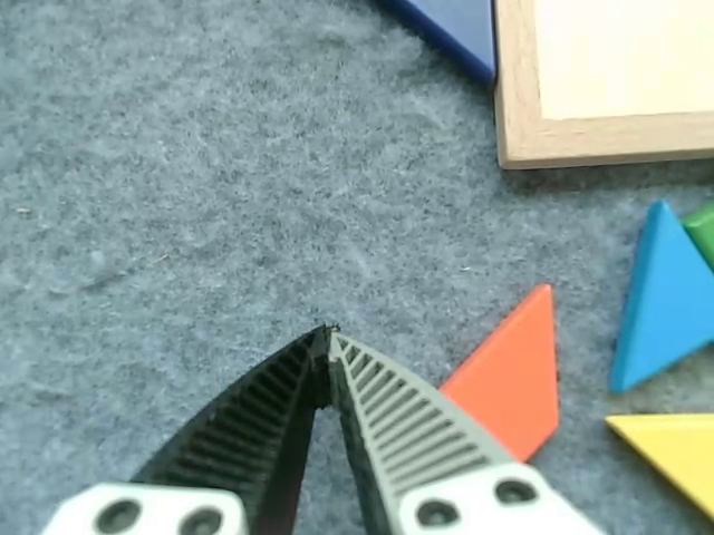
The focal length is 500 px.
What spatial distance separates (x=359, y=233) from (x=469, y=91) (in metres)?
0.05

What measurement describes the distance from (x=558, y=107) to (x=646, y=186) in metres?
0.03

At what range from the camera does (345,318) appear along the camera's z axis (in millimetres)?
132

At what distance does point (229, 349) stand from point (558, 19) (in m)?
0.12

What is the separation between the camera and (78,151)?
0.14m

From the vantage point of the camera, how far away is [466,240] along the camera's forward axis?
13.2 centimetres

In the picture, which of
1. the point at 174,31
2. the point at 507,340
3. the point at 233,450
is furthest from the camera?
the point at 174,31

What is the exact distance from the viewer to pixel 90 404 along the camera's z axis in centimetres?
13.5

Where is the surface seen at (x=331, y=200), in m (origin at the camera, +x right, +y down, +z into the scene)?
(-0.007, -0.018, 0.135)

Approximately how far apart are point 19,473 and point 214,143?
0.337ft

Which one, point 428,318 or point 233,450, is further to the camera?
point 428,318

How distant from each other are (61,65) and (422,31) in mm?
101

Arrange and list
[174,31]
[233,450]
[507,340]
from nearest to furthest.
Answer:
[233,450] < [507,340] < [174,31]

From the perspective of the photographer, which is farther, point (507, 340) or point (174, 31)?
point (174, 31)

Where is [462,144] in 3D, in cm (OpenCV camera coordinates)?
(2.8, -3.3, 13.4)

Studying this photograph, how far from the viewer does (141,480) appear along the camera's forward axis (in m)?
0.08

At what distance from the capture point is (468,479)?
74 millimetres

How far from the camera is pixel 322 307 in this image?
13.3 centimetres

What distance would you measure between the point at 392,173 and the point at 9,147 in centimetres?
10.7

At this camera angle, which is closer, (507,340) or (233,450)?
(233,450)

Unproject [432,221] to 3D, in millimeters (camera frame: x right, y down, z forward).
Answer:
(20, -12, 133)

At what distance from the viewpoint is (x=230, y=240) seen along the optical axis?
0.14 meters

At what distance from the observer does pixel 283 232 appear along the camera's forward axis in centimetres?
13.5
